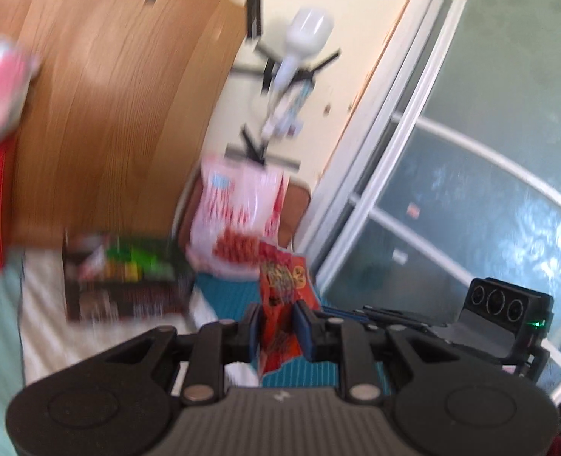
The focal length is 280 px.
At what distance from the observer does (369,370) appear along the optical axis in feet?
0.21

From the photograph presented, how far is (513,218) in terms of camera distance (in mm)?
461

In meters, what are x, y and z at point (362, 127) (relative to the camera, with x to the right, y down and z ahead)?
(0.239, -0.295, 0.767)

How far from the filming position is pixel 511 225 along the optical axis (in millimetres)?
464

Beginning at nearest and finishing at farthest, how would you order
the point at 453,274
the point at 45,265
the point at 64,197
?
the point at 45,265
the point at 64,197
the point at 453,274

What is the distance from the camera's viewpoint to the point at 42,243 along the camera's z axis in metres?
0.39

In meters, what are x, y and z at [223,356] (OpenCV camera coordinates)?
(-0.018, 0.040, 0.081)

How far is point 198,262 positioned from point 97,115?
0.36m

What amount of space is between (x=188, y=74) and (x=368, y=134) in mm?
538

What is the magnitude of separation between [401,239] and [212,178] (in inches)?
18.45

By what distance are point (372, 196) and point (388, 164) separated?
9.7cm

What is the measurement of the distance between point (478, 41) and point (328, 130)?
53.6 centimetres

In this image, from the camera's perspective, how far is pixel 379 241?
2.305 feet

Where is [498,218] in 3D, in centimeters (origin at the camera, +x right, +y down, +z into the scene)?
(48.3, -2.9, 48.9)

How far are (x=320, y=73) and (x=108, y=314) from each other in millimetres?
680

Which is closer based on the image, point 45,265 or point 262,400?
point 262,400

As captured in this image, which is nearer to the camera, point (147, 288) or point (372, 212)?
point (147, 288)

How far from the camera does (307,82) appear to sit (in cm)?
55.9

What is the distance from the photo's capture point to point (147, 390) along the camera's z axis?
0.178 ft

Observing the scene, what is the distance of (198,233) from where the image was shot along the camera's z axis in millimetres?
558

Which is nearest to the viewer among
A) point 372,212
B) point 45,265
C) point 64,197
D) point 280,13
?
point 45,265

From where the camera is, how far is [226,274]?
581 mm

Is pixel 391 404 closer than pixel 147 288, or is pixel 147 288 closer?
pixel 391 404
